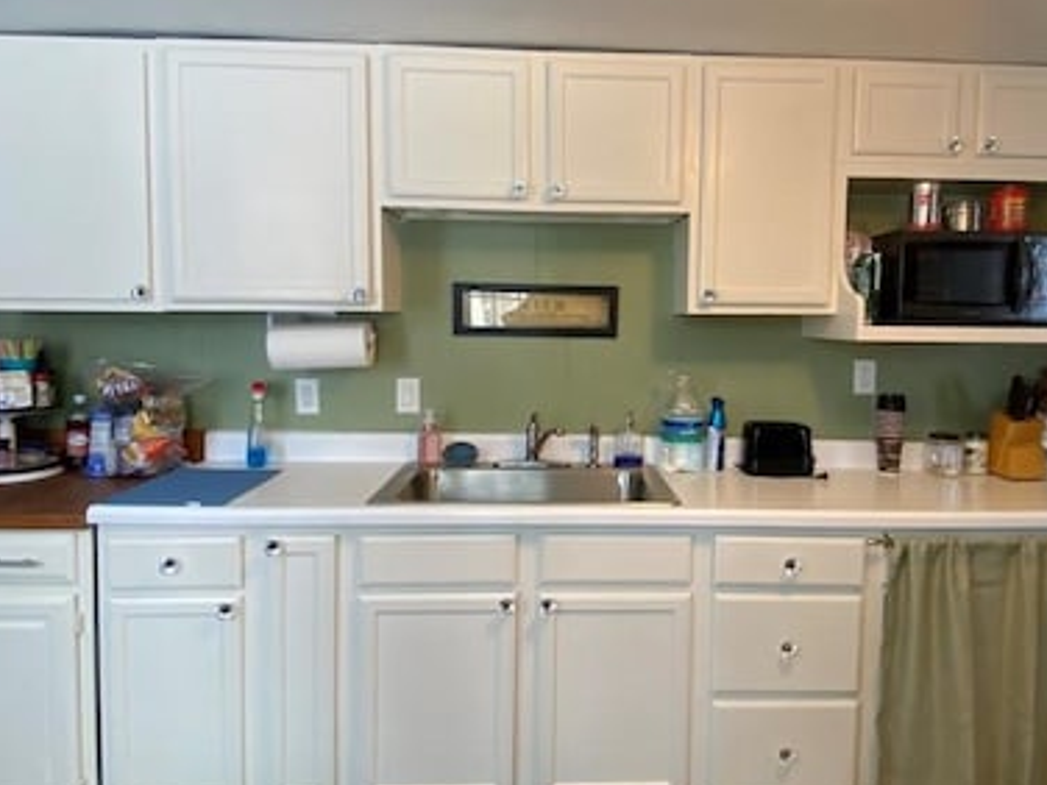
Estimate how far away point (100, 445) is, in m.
2.365
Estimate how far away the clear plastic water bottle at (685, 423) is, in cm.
250.0
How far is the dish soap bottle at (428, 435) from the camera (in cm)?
250.0
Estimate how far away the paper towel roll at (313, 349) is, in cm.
239.8
